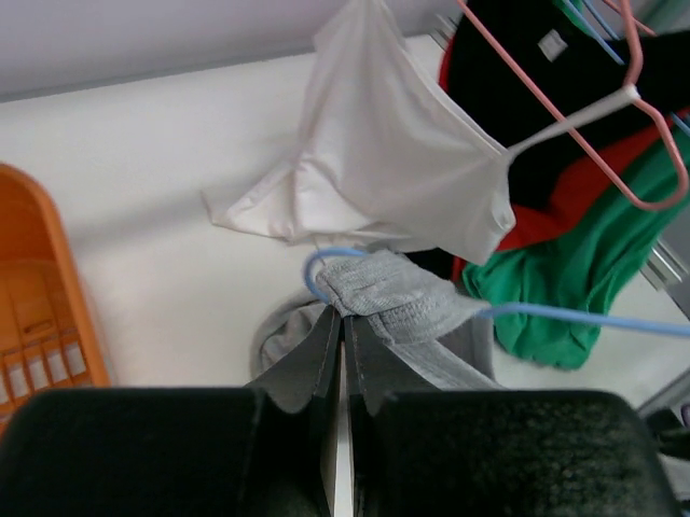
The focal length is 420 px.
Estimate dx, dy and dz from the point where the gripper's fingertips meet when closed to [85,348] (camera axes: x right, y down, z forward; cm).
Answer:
(-17.4, 3.9, 13.1)

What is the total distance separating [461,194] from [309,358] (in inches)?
12.91

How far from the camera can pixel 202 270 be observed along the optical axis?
49.8cm

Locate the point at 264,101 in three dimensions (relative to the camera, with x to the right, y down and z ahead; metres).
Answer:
(-0.125, -0.247, 0.636)

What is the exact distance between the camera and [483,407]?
3.3cm

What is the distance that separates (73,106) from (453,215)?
1.705 feet

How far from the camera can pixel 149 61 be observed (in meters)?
0.605

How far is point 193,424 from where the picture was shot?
0.107ft

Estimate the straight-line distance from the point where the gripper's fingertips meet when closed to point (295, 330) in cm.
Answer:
29.8

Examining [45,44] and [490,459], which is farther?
[45,44]

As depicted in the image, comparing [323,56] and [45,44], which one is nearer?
[323,56]

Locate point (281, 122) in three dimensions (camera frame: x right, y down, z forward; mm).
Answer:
(-97, -212, 626)

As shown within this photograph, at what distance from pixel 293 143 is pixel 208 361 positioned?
1.078 feet

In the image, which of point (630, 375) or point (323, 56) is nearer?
point (323, 56)

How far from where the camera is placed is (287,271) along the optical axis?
521 mm

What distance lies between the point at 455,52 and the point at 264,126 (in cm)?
27.9

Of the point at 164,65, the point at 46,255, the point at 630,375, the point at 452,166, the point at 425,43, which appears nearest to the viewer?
the point at 452,166

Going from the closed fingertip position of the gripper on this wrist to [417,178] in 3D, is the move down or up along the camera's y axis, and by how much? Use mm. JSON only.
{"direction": "up", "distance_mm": 103}

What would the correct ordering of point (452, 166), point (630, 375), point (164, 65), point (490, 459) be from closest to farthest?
1. point (490, 459)
2. point (452, 166)
3. point (630, 375)
4. point (164, 65)

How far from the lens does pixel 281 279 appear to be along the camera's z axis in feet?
1.689

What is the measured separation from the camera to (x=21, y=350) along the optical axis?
40.2cm

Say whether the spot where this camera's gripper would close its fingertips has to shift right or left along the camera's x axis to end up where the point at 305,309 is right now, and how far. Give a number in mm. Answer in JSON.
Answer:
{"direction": "left", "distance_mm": 42}

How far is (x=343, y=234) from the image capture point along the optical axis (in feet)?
1.750

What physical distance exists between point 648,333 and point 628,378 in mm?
88

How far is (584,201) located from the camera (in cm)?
41.8

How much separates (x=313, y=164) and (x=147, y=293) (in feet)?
0.778

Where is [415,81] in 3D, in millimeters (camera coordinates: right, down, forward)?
(60, -163, 372)
